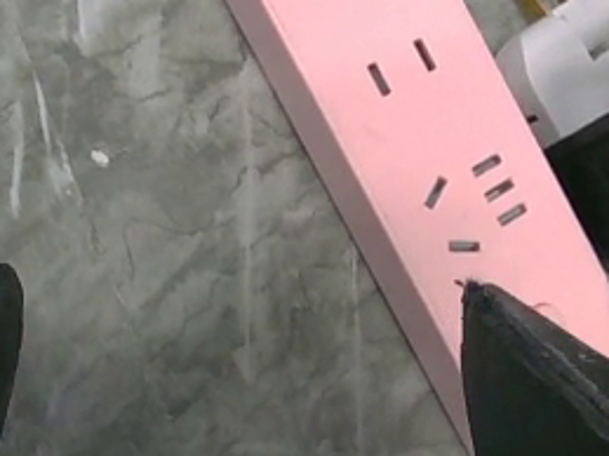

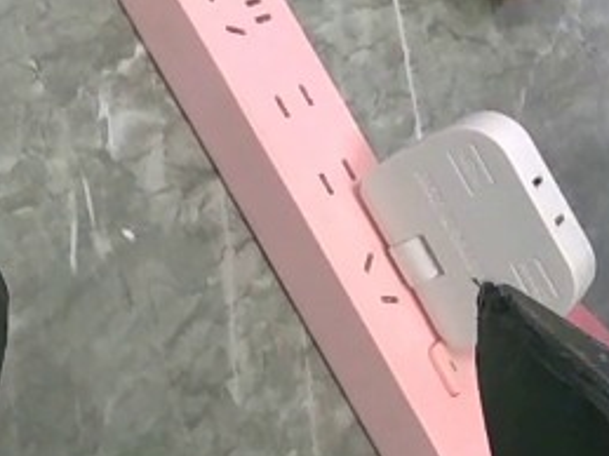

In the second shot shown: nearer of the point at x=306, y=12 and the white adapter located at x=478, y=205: The white adapter located at x=478, y=205.
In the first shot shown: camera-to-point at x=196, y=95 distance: 8.5 inches.
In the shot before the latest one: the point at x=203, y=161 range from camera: 8.4 inches.
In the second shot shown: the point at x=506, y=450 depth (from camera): 5.1 inches.
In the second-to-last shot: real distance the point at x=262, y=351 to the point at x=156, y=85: 2.6 inches.
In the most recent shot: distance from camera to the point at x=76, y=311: 9.9 inches.
